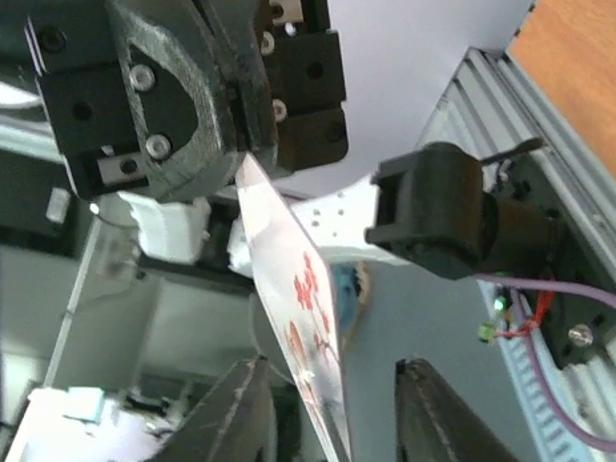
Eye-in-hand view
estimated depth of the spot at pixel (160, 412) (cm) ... 328
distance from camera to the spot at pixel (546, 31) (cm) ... 49
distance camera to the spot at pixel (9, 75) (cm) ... 24
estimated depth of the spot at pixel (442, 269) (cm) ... 39
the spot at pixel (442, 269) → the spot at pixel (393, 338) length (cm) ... 30
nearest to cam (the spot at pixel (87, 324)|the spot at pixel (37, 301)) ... spot at pixel (87, 324)
